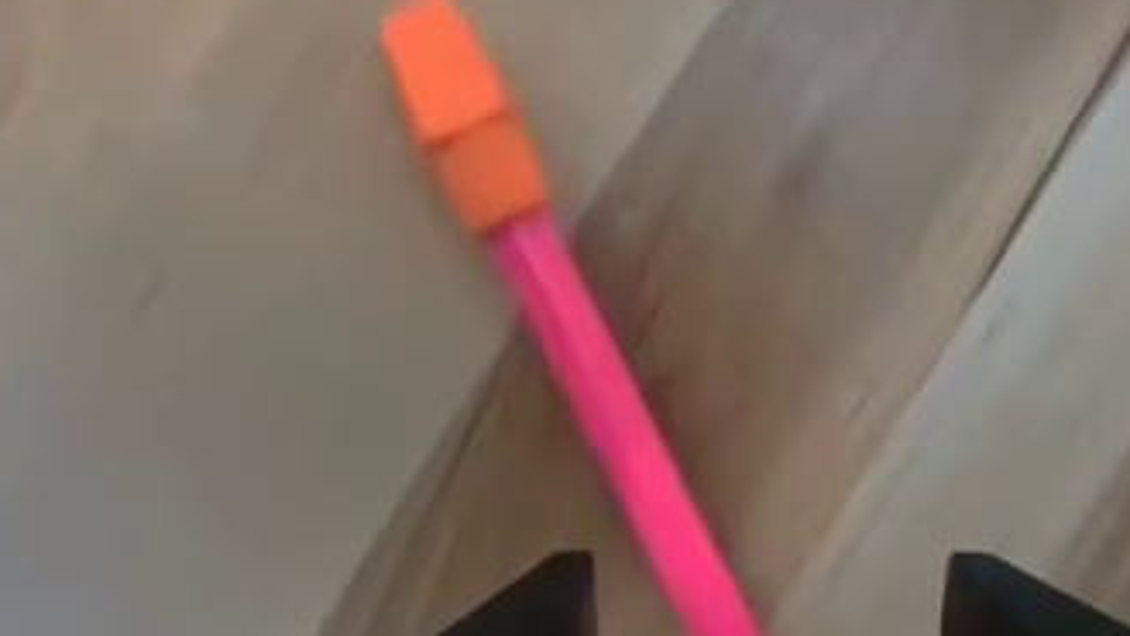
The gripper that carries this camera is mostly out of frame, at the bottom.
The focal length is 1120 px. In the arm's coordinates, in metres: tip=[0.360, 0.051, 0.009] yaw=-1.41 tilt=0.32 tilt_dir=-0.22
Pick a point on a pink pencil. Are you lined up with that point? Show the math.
Pink pencil: at (609, 441)
Spot straight below the gripper: (753, 569)
Error right in the picture ≈ -0.017 m
Error up in the picture ≈ 0.015 m
Picture right, in the arm's axes = (cos(yaw), sin(yaw)) = (cos(-1.41), sin(-1.41)) = (0.160, -0.987)
Picture up, in the arm's axes = (-sin(yaw), cos(yaw)) = (0.987, 0.160)
Move = error right × picture right + error up × picture up = -0.017 × (0.160, -0.987) + 0.015 × (0.987, 0.160) = (0.012, 0.019) m
Target = tip + move = (0.360, 0.051) + (0.012, 0.019) = (0.372, 0.070) m
Distance to move = √(0.012² + 0.019²) = 0.022 m
Lined up (within 0.02 m)? 0.022 ≥ 0.02, so no
